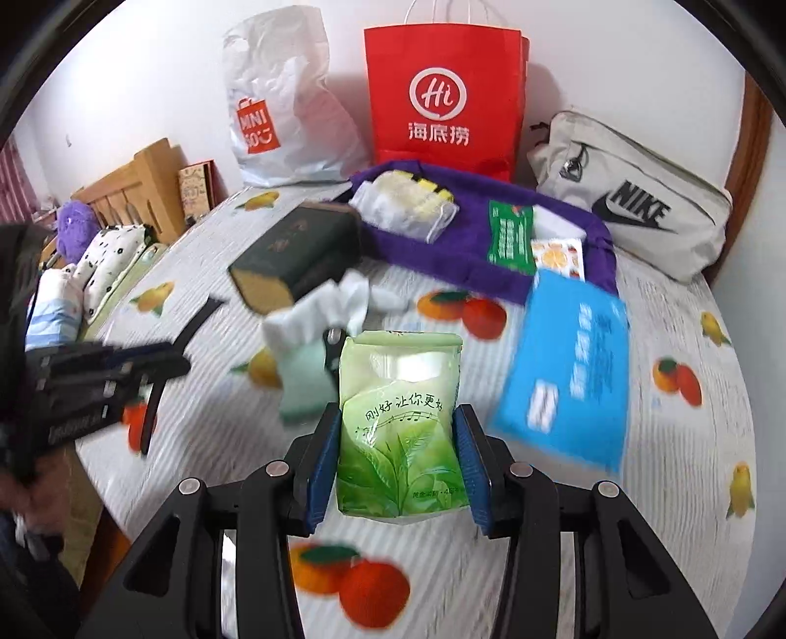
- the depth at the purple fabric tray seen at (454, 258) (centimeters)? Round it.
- 27 cm
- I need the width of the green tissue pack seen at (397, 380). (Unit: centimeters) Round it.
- 4 cm
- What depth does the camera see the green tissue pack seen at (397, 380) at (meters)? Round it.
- 0.11 m
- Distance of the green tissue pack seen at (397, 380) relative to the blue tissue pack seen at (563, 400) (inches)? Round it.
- 4 in
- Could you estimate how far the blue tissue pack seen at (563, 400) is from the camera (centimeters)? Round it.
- 15 cm
